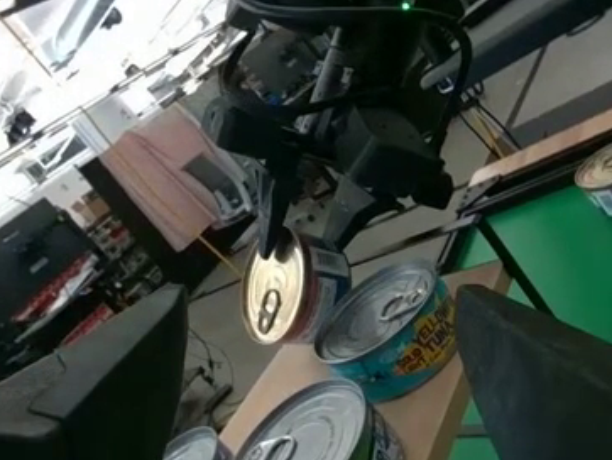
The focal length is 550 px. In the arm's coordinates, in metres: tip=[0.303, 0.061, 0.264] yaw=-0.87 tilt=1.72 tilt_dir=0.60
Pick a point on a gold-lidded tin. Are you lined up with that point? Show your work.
Gold-lidded tin: at (278, 295)
Spot straight below the gripper: below the image
Gap right in the image ≈ -0.055 m
Gap up in the image ≈ 0.252 m
Image right, in the arm's axes = (cos(yaw), sin(yaw)) = (cos(-0.87), sin(-0.87)) = (0.645, -0.764)
Image up, in the arm's axes = (-sin(yaw), cos(yaw)) = (0.764, 0.645)
Move = gap right · image right + gap up · image up = -0.055 · (0.645, -0.764) + 0.252 · (0.764, 0.645) = (0.157, 0.205) m
Target = tip + move = (0.303, 0.061) + (0.157, 0.205) = (0.460, 0.266) m
Length of the move = √(0.157² + 0.205²) = 0.258 m
Lined up (within 0.02 m)? 0.258 ≥ 0.02, so no
